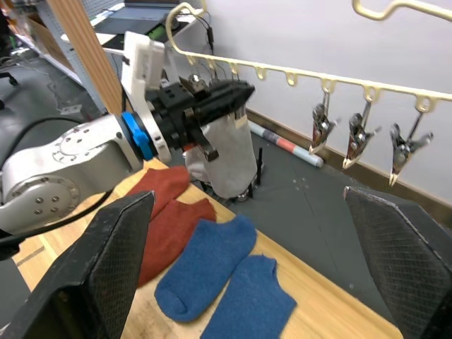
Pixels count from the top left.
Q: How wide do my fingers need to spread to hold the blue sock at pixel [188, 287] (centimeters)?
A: 7.5 centimeters.
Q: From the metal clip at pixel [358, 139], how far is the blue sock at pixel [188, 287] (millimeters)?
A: 278 millimeters.
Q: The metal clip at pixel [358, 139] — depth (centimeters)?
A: 22.4 centimeters.
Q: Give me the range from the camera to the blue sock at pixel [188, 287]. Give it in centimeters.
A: 36.3 centimeters.
